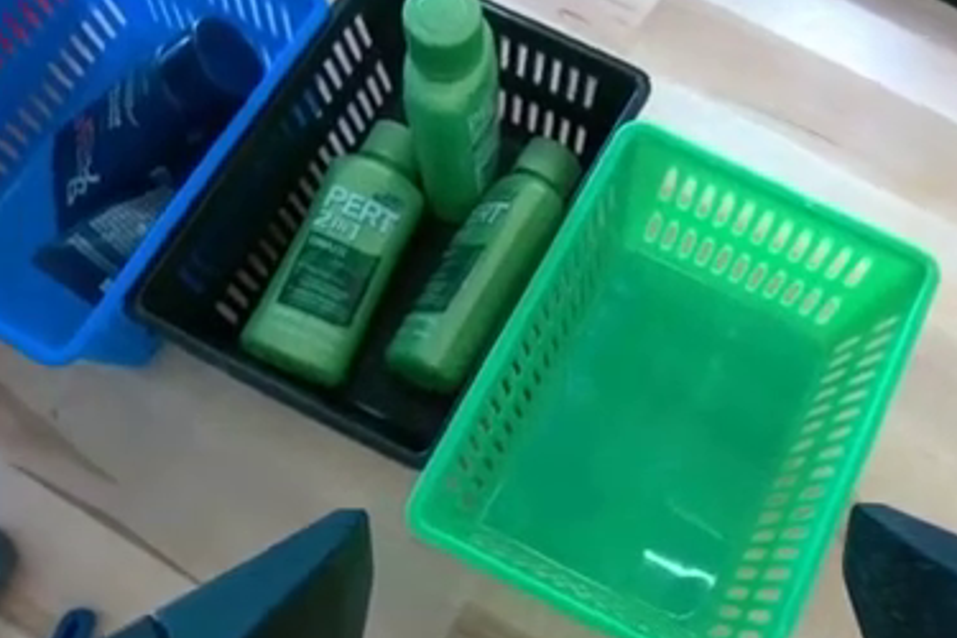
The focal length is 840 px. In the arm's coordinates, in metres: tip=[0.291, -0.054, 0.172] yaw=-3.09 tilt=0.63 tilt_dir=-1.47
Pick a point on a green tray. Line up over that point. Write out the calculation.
Green tray: pixel (682, 442)
Spot straight below the gripper: (606, 607)
Gap right in the picture ≈ 0.030 m
Gap up in the picture ≈ 0.062 m
Picture right, in the arm's axes = (cos(yaw), sin(yaw)) = (cos(-3.09), sin(-3.09)) = (-0.999, -0.052)
Picture up, in the arm's axes = (-sin(yaw), cos(yaw)) = (0.052, -0.999)
Move = gap right × picture right + gap up × picture up = 0.030 × (-0.999, -0.052) + 0.062 × (0.052, -0.999) = (-0.027, -0.063) m
New position = tip + move = (0.291, -0.054) + (-0.027, -0.063) = (0.264, -0.117) m
Length of the move = √((-0.027)² + (-0.063)²) = 0.069 m
Lined up before moving (within 0.02 m)? 0.069 ≥ 0.02, so no
